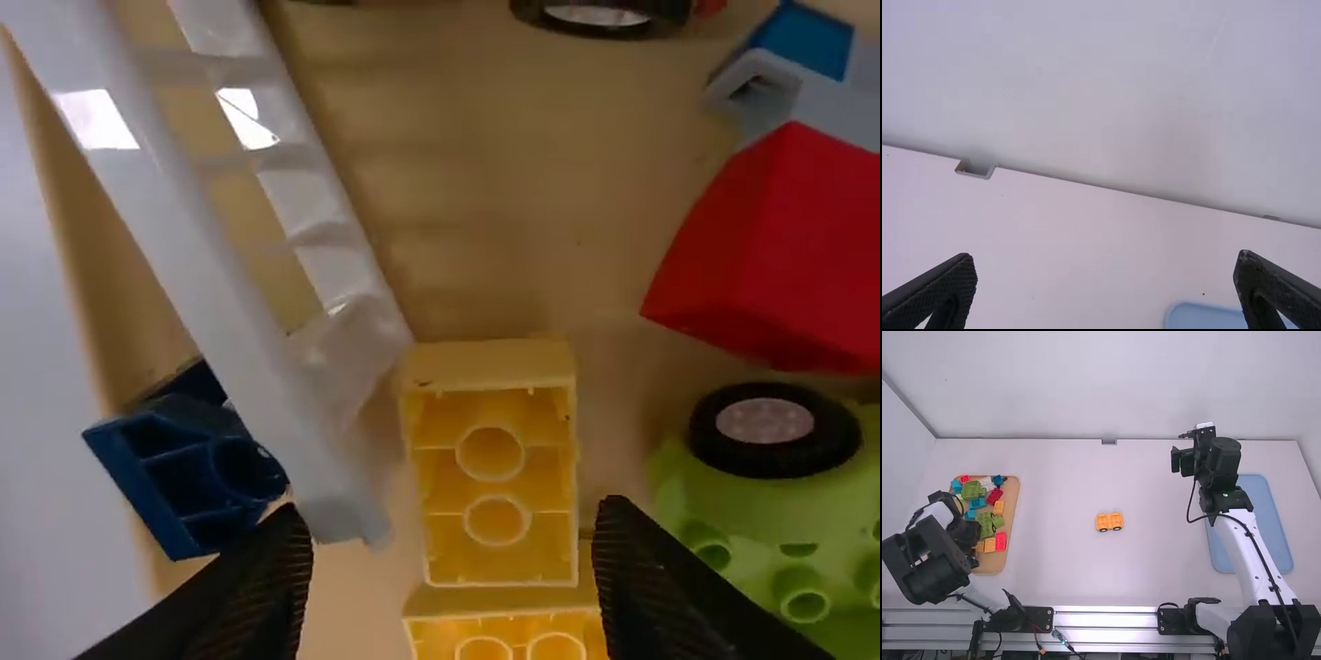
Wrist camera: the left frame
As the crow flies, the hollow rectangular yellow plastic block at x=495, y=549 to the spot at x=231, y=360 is 6.7 centimeters.
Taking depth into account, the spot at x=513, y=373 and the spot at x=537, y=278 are 2.7 centimeters apart.
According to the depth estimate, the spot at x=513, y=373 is 9.8 centimeters from the camera.
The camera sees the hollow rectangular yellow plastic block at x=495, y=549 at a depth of 11.0 centimeters.
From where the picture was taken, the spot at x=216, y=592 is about 6.2 centimeters away.
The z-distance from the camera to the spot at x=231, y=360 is 7.5 centimeters.
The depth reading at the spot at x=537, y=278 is 11.6 centimeters.
